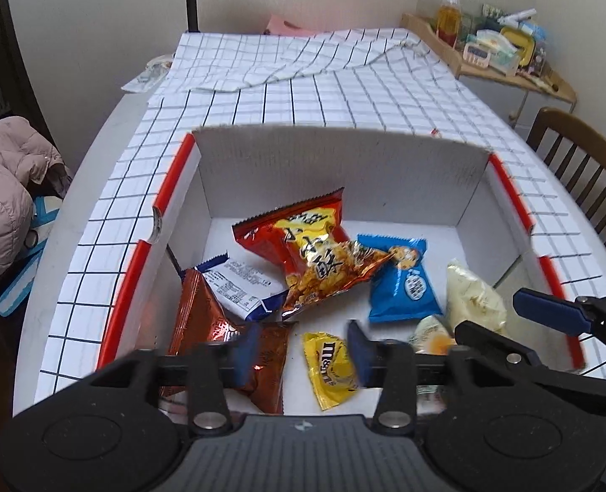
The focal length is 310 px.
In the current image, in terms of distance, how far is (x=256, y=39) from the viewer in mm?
660

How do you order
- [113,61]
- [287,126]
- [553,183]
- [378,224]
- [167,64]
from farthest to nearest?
[113,61] → [167,64] → [553,183] → [378,224] → [287,126]

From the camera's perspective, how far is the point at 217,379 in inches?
3.03

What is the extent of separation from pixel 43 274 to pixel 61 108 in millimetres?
893

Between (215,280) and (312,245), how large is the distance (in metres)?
0.08

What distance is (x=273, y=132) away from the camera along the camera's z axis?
0.25m

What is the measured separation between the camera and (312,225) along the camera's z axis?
23.9cm

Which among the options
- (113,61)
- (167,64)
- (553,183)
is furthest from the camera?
(113,61)

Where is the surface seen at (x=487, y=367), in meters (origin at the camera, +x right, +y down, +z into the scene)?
(0.056, 0.037, 0.078)

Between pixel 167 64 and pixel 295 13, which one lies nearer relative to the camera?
pixel 167 64

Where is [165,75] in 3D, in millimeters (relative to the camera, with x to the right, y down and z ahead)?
(-312, -390, 593)

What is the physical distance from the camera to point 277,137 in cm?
25.6

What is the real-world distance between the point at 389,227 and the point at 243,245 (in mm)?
156

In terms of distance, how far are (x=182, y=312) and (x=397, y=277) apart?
0.17 m

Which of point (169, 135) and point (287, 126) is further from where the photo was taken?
point (169, 135)

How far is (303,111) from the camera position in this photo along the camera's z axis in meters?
0.48

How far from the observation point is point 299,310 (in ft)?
0.75

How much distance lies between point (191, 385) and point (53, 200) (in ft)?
3.19

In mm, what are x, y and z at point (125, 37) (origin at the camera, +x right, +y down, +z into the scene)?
(-529, -627, 675)

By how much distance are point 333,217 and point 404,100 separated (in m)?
0.41

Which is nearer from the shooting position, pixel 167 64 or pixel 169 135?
pixel 169 135

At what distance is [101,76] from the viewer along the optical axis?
745mm

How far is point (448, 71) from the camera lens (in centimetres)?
64.3
